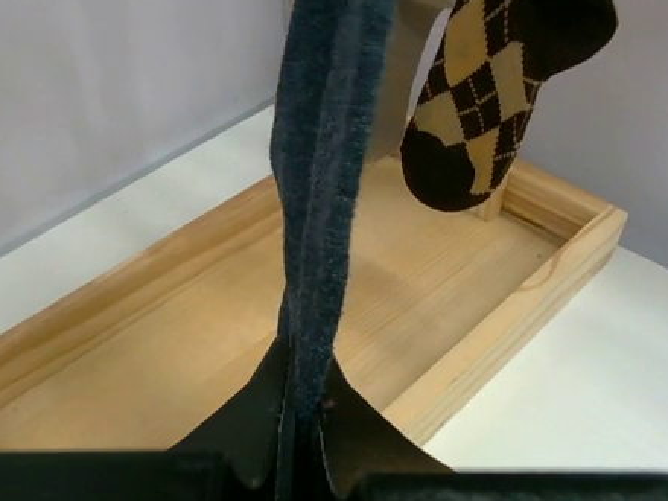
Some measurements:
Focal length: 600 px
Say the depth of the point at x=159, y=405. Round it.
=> The camera is 40 cm from the point at x=159, y=405.
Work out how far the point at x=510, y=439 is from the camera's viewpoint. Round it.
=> Roughly 38 cm from the viewpoint.
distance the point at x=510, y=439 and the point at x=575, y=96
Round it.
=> Roughly 31 cm in a straight line.
